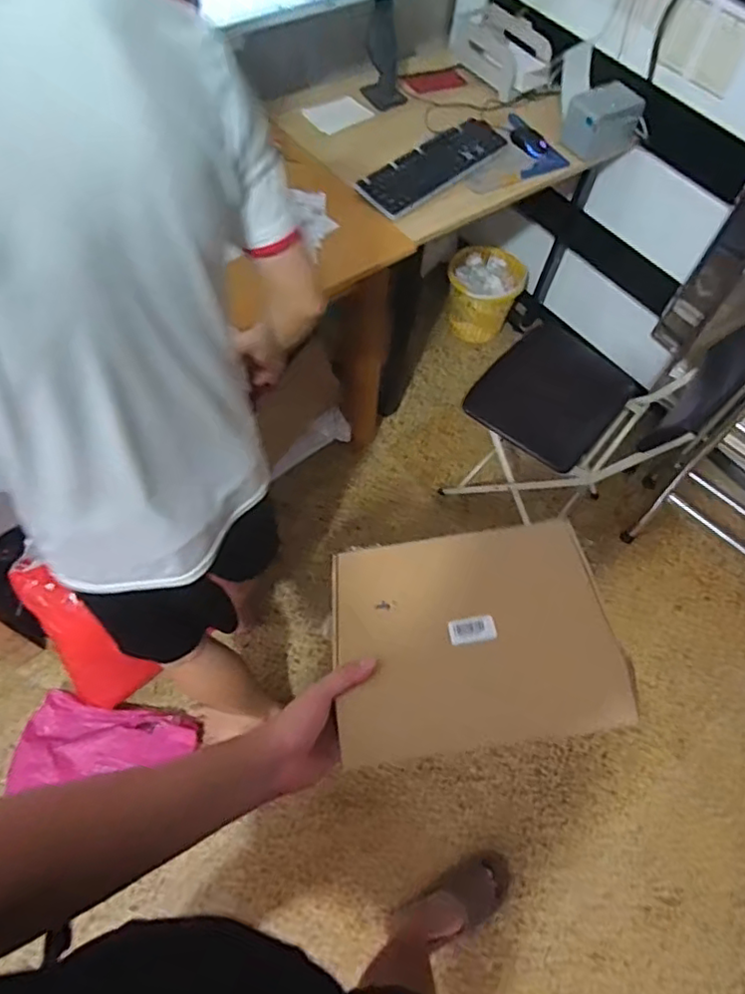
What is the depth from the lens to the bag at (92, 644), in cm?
131.0
